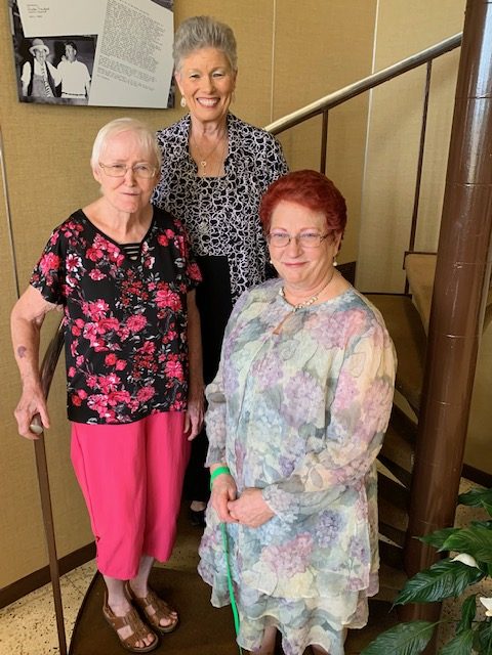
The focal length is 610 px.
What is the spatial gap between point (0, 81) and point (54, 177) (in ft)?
1.14

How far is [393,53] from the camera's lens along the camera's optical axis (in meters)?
3.42

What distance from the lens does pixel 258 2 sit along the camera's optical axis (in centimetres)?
270

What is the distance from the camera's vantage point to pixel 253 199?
1864 mm

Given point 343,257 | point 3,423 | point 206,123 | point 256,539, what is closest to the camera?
point 256,539

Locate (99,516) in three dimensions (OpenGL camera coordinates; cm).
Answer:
(-42, -55, -175)

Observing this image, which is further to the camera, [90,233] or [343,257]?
[343,257]

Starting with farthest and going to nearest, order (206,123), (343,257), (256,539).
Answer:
1. (343,257)
2. (206,123)
3. (256,539)

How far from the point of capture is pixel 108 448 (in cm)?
166

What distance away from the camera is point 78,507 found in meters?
2.47

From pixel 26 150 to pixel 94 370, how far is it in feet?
2.92

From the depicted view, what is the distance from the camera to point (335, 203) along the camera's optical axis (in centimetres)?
138

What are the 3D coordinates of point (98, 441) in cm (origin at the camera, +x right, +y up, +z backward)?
(-40, -31, -166)

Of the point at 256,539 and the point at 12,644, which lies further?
the point at 12,644

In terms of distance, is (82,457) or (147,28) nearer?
(82,457)

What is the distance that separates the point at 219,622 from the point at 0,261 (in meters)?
1.40

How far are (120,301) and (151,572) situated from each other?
118 centimetres

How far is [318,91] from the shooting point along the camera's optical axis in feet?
10.4

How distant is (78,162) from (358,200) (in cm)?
199

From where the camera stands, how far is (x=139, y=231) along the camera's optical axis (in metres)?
1.61

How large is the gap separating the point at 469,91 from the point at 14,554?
2169mm

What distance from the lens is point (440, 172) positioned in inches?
130

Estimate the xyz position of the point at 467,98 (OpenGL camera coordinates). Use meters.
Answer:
(0.52, 0.54, -1.43)
